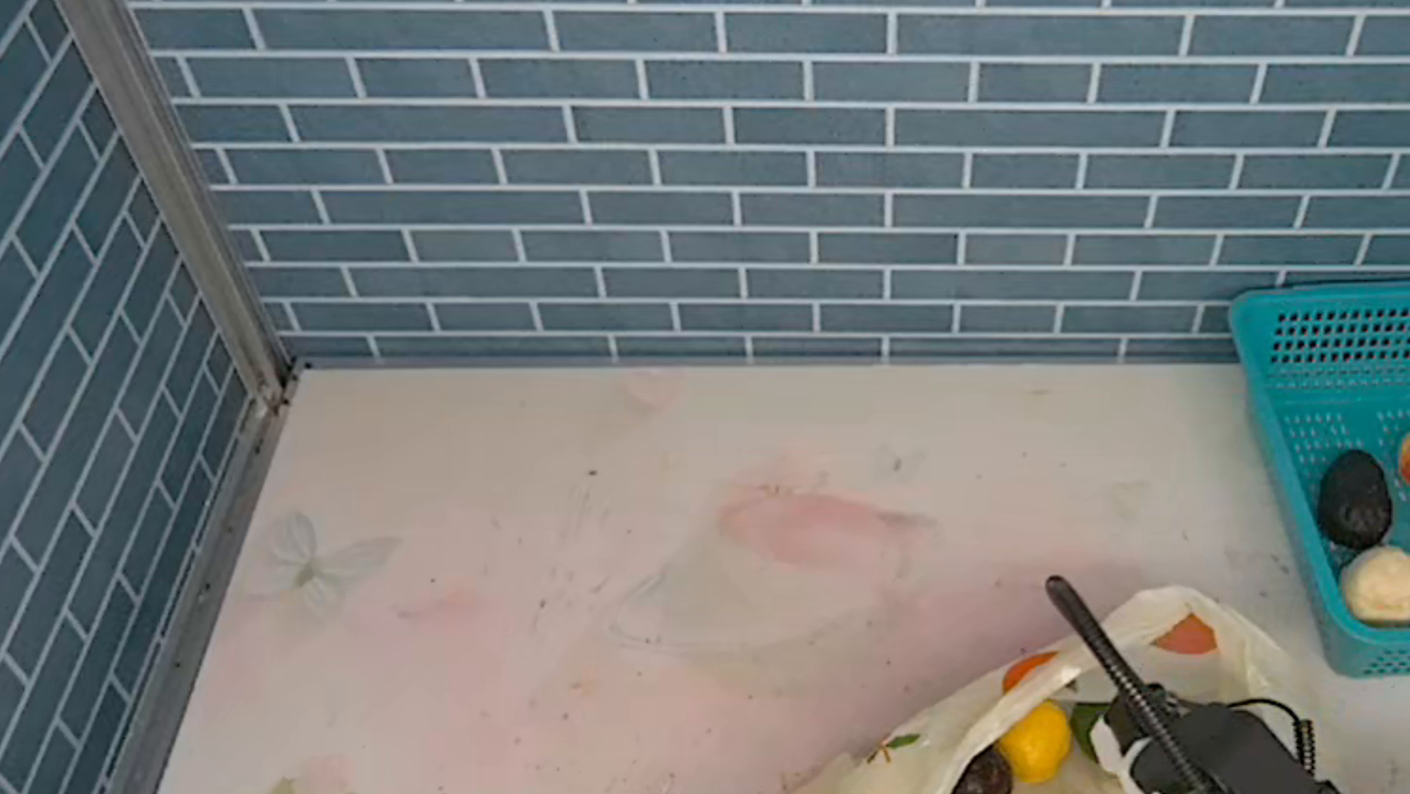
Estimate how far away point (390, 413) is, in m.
1.23
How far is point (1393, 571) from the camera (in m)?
1.03
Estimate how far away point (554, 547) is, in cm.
111.3
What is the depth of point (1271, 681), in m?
0.81
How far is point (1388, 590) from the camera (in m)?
1.02
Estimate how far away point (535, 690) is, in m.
1.04
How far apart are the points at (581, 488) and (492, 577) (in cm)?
10.7
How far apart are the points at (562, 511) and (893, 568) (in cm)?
27.5
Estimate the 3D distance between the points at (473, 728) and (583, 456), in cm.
27.1
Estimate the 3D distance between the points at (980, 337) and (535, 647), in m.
0.48
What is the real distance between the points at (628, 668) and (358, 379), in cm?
42.2
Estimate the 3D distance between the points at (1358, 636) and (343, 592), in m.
0.76
